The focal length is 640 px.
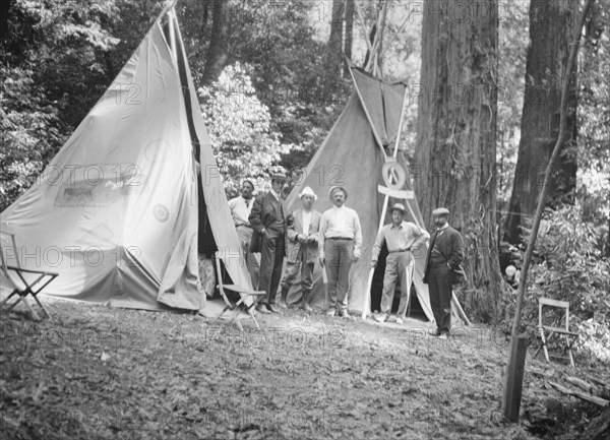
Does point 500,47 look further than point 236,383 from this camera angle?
Yes

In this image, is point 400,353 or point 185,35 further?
point 185,35

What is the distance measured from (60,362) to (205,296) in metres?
3.59

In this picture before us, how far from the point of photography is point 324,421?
4.68 metres

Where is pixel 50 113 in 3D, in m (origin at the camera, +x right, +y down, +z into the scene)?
(-6.03, -2.53, 15.22)

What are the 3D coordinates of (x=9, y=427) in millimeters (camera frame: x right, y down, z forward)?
(-1718, 1206, 3738)

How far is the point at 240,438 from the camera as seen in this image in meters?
4.25

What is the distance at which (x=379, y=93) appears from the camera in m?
10.9

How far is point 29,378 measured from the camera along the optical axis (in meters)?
4.42

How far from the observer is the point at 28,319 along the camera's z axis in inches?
238

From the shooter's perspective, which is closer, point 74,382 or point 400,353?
point 74,382

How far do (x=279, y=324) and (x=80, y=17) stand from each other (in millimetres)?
10303

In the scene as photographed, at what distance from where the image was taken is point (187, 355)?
19.0 ft

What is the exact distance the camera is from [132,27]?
58.3 ft

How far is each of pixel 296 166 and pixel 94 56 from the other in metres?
6.41

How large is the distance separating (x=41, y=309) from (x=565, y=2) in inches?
457

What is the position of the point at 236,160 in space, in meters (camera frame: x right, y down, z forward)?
(-1.57, -1.37, 14.71)

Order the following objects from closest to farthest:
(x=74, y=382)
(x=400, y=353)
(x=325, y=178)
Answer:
(x=74, y=382), (x=400, y=353), (x=325, y=178)

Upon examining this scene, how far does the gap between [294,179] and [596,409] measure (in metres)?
14.0

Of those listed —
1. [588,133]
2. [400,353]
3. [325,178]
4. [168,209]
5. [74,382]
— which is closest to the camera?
[74,382]

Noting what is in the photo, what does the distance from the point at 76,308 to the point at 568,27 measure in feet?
36.4

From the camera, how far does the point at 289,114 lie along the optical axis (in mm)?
18875

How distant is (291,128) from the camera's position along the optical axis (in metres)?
19.3
